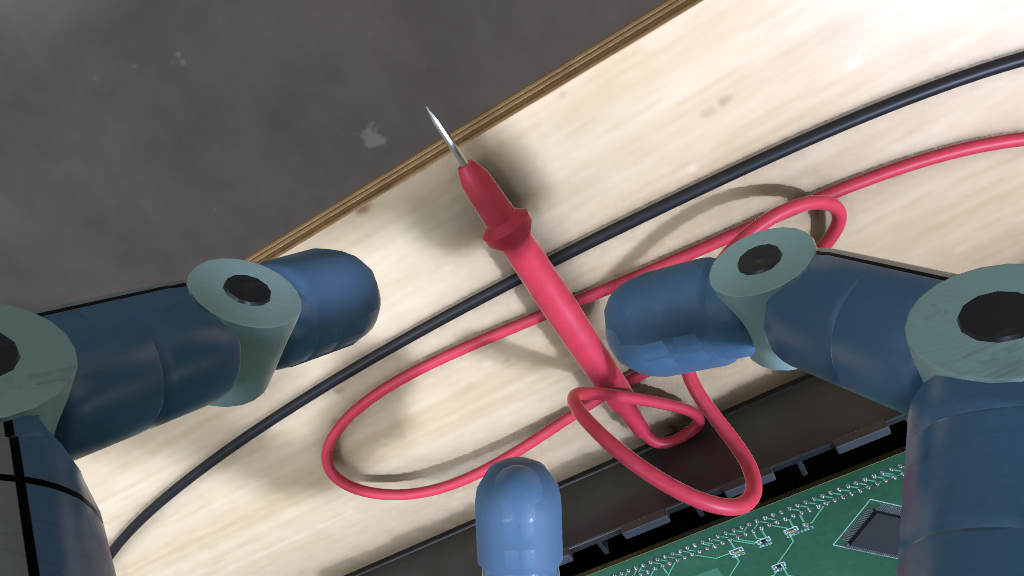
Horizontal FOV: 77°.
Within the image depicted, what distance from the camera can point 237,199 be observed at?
0.97m

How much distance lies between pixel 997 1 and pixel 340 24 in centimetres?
83.1

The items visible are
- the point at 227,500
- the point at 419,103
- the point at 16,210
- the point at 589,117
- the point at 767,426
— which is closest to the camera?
the point at 589,117

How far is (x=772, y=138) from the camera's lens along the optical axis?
15.7 cm

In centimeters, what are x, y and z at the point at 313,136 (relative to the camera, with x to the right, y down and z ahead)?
(-28.4, -21.7, 92.2)

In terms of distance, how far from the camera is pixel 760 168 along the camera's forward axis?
0.16m

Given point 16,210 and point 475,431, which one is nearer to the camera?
point 475,431

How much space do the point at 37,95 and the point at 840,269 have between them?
3.586ft

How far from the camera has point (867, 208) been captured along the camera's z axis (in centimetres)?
16.6

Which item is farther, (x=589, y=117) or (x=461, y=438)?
(x=461, y=438)

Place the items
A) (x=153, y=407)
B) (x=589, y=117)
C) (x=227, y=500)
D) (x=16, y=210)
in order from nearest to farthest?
(x=153, y=407) → (x=589, y=117) → (x=227, y=500) → (x=16, y=210)

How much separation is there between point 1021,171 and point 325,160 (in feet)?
2.91

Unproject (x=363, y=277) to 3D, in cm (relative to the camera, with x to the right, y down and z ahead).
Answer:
(-2.6, -0.2, 11.2)

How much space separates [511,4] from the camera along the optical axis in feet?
2.76

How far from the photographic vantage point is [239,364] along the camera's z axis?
0.09 metres

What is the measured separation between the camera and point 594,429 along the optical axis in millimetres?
141

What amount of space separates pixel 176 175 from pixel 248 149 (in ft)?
0.39

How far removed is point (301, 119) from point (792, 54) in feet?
2.83

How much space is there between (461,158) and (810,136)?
83 mm

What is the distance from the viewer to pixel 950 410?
0.208ft

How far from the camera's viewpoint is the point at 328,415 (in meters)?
0.20

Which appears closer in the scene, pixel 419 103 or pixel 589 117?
pixel 589 117

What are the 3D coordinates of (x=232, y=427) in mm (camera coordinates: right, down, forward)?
(-86, 43, 199)
